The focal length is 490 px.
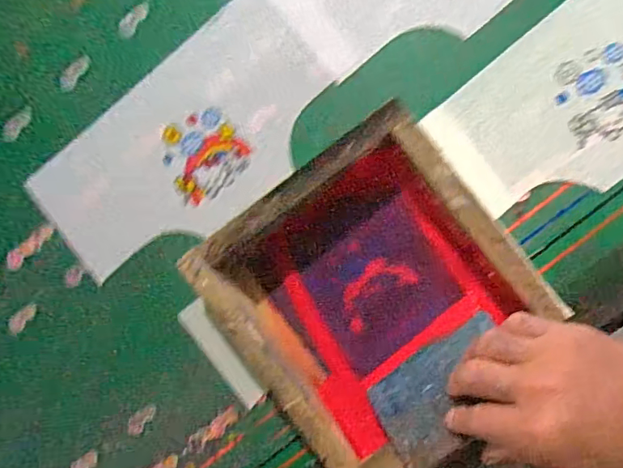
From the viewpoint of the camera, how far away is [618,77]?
0.416 m

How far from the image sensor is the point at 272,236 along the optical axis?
0.444 metres

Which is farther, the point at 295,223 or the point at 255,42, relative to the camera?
the point at 255,42

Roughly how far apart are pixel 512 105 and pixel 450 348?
220 mm

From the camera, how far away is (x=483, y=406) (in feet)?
0.998

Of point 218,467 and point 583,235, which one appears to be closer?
point 583,235

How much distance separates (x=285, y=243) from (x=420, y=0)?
247 millimetres

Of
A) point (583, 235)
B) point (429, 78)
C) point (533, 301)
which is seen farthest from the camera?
point (429, 78)

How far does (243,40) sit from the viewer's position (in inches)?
19.58

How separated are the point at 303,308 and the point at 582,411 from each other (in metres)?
0.251

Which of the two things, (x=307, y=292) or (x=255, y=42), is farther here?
(x=255, y=42)

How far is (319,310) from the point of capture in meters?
0.445

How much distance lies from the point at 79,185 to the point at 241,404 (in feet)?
0.818

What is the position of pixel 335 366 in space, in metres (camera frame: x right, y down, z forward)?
(0.023, 0.122, 0.438)

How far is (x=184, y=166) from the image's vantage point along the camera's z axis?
498 millimetres

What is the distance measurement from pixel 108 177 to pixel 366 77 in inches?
10.07

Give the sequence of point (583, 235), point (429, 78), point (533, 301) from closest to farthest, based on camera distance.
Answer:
point (533, 301), point (583, 235), point (429, 78)

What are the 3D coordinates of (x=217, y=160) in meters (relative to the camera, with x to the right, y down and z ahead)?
(-0.083, -0.064, 0.491)

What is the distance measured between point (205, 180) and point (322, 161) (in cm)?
12.0

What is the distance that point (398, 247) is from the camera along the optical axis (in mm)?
438

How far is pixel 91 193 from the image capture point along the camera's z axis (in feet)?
1.625

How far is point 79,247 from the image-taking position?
50.1 cm

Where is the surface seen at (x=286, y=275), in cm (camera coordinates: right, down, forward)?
(-1.9, 4.0, 44.6)
